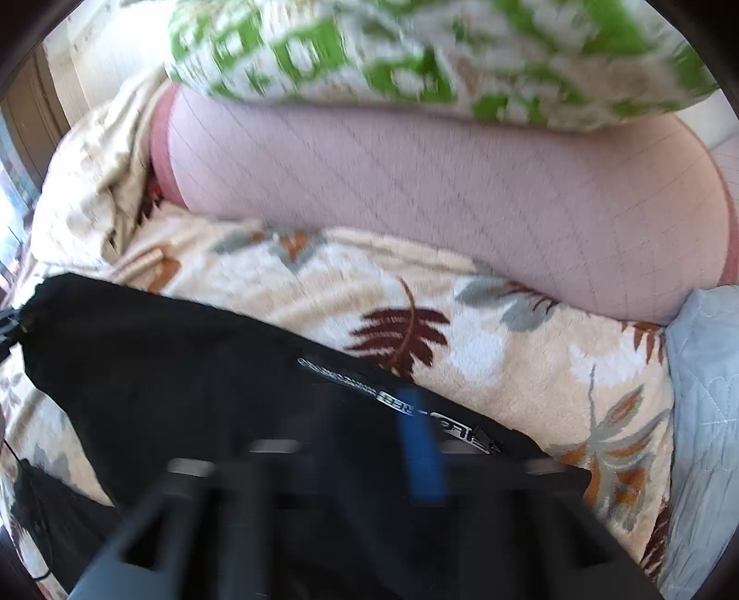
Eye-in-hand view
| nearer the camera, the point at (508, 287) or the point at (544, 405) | the point at (544, 405) |
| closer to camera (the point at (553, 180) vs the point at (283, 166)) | the point at (553, 180) |
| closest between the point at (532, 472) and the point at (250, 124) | the point at (532, 472) |
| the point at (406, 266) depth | 0.230 m |
